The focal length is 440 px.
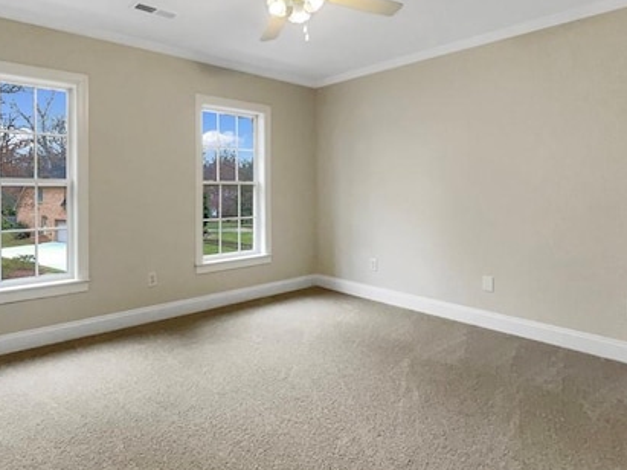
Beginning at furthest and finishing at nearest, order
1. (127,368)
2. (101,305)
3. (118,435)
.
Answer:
(101,305)
(127,368)
(118,435)

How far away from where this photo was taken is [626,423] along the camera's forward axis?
8.57 feet

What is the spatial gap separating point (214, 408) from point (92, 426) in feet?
2.08

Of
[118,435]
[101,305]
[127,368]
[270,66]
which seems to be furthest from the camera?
[270,66]

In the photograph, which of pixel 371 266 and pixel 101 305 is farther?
pixel 371 266

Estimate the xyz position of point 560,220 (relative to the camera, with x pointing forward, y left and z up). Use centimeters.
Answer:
(368, -185, 14)

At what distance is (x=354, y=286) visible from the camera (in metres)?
5.09

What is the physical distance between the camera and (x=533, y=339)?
12.7 ft

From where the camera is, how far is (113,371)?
9.27 ft

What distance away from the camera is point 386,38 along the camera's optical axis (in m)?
3.84

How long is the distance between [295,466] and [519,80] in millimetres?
3381

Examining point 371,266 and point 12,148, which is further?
point 371,266

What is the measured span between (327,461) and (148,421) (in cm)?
93

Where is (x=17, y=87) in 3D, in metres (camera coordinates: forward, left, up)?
(2.97, 2.28, 1.13)

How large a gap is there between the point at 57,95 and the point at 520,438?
3.80 metres

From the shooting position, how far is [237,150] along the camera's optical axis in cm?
465

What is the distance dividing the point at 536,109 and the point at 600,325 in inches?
66.4

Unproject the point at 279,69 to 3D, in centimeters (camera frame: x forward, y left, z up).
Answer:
(466, 39, 184)

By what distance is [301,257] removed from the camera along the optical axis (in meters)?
5.31

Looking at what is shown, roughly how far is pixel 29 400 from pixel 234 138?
3096 mm

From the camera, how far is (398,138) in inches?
180

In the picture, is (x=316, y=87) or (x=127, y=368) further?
(x=316, y=87)

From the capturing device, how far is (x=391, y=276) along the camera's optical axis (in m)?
4.77
